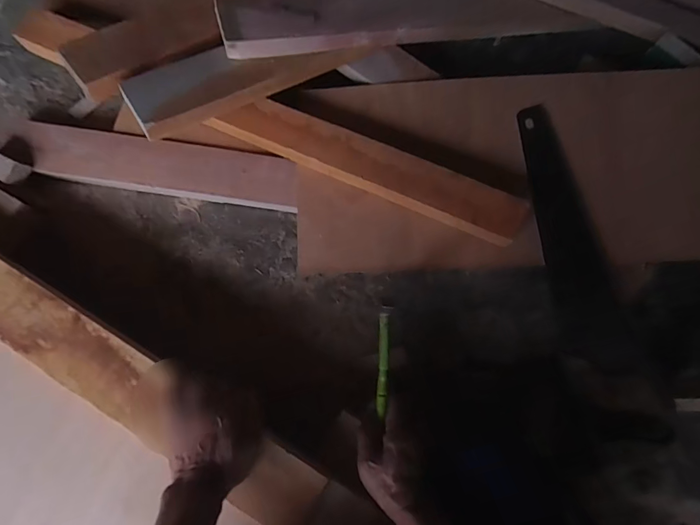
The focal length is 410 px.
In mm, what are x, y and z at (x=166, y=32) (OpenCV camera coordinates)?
(-249, -312, 550)

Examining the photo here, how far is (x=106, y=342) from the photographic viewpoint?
0.501m

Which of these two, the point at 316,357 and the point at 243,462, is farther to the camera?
the point at 316,357

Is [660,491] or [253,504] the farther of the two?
[660,491]

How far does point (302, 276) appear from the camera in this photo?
1.994 ft

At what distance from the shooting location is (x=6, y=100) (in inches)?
26.74

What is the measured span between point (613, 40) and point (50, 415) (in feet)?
3.176

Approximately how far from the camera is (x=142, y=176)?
630mm

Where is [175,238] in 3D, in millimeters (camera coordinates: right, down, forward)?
(-269, -37, 625)

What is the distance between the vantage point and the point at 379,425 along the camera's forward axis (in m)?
0.482

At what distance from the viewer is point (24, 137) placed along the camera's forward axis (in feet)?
2.027

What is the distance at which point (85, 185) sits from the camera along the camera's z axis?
636 mm

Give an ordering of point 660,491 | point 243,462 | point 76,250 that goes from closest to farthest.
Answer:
point 243,462, point 660,491, point 76,250

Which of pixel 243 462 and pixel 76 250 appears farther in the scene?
pixel 76 250

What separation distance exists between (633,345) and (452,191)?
31.9 cm

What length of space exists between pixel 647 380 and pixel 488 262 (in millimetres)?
250

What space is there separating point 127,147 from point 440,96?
48.4 cm

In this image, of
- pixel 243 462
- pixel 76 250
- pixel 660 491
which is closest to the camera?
pixel 243 462

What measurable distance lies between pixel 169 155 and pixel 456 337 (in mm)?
509

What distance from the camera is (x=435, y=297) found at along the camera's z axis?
1.981 ft

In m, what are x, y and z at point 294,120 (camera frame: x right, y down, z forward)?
(-0.080, -0.204, 0.582)

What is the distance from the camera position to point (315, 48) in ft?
1.848

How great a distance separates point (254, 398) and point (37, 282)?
1.051ft
